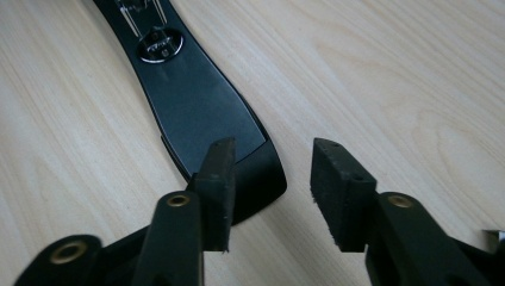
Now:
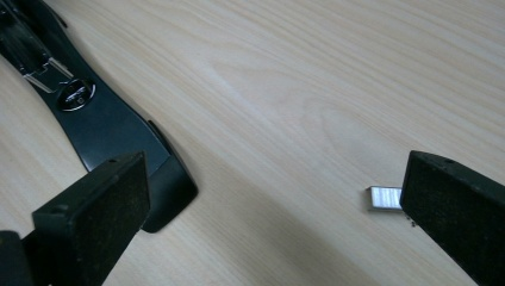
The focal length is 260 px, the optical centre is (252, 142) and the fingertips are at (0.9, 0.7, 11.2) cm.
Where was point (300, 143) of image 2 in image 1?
[410, 159]
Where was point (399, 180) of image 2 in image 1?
out of view
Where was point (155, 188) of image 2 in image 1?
[240, 176]
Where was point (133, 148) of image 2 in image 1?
[222, 123]
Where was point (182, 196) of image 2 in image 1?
[269, 190]
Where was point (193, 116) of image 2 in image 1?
[288, 99]
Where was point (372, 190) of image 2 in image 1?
[499, 234]
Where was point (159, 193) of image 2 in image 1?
[242, 182]
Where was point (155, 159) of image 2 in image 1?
[248, 142]
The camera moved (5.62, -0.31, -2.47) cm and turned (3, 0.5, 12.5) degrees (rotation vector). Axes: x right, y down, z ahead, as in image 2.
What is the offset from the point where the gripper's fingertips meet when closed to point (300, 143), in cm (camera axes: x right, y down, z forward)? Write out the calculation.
Match in image 1: (410, 159)
Lens distortion: small
Corrected for the turn = (410, 159) rotated by (-3, -0.5, -12.5) degrees = (409, 138)
Disparity in x = 409 − 300 = 109 px
Pixels from centre = 409 − 252 = 157 px
Depth = (focal length × move right − pixels from centre × move ahead) ÷ disparity = (260 × 5.62 − 157 × (-2.47)) ÷ 109 = (1461.2 − (-387.79)) ÷ 109 = 1848.99 ÷ 109 = 17.0 cm
Right of the camera = (x − centre x) × depth ÷ focal length = (300 − 252) × 17.0 ÷ 260 = 3.1 cm
Down from the camera = (y − centre y) × depth ÷ focal length = (143 − 142) × 17.0 ÷ 260 = 0.1 cm
Offset = (right, down, depth) − fingertips = (3.1, 0.1, 17.0) − (0.9, 0.7, 11.2) = (2.2, -0.6, 5.8) cm
Between the fingers? no
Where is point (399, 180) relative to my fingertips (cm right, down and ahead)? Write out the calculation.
Match in image 1: out of view, so can't triangulate
Depth ≈ 15.7 cm
Right of the camera = (x − centre x) × depth ÷ focal length = (399 − 252) × 15.7 ÷ 260 = 8.9 cm
Down from the camera = (y − centre y) × depth ÷ focal length = (180 − 142) × 15.7 ÷ 260 = 2.3 cm
Offset = (right, down, depth) − fingertips = (8.9, 2.3, 15.7) − (0.9, 0.7, 11.2) = (8.0, 1.6, 4.5) cm
Between the fingers? no
